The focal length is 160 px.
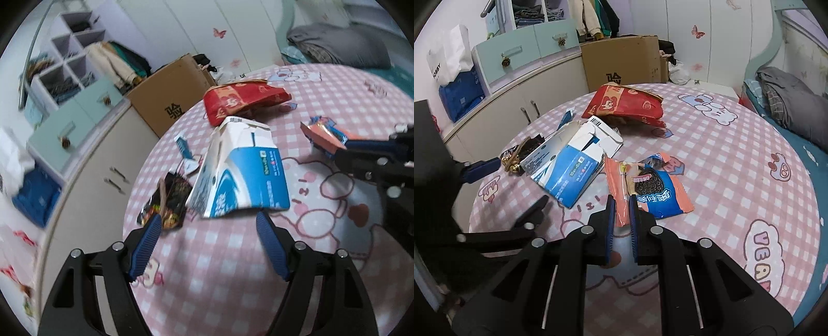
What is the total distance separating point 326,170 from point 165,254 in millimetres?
188

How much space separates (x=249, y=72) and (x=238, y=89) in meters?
1.448

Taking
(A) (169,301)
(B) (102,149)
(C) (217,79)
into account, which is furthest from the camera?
(C) (217,79)

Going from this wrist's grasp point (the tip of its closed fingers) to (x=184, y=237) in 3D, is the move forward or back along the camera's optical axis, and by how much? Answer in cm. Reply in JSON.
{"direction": "forward", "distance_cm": 2.7}

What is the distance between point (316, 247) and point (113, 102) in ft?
3.835

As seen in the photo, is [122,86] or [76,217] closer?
[76,217]

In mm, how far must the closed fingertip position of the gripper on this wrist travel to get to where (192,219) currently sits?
45

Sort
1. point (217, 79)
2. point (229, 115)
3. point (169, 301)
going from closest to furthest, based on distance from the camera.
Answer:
point (169, 301) < point (229, 115) < point (217, 79)

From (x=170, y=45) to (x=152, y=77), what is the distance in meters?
0.728

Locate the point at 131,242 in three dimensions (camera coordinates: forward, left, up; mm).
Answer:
(77, 43, -39)

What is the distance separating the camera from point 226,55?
120.1 centimetres

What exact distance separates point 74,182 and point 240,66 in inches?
62.54

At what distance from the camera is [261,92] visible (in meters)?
0.196

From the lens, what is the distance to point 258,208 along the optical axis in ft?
0.458

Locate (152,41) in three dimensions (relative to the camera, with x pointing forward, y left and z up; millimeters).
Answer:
(1050, 520, 1241)

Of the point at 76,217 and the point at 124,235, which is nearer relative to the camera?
the point at 124,235

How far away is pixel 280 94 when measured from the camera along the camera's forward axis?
0.185 m

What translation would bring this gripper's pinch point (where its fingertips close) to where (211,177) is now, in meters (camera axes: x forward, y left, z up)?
(0.033, -0.003, 0.030)

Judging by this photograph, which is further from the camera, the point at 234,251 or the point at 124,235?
the point at 124,235

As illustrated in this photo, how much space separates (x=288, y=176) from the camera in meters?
0.144

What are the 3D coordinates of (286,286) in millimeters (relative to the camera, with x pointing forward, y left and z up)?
(85, -58, -84)

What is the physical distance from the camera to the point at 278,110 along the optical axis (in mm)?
216

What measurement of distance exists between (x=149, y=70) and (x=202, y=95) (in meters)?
0.609

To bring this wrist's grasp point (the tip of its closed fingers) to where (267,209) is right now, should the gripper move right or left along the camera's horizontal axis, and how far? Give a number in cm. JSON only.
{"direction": "right", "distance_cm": 5.4}

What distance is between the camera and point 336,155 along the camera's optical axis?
0.302 feet

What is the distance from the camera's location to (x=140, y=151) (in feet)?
2.934

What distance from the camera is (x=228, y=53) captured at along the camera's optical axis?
46.56 inches
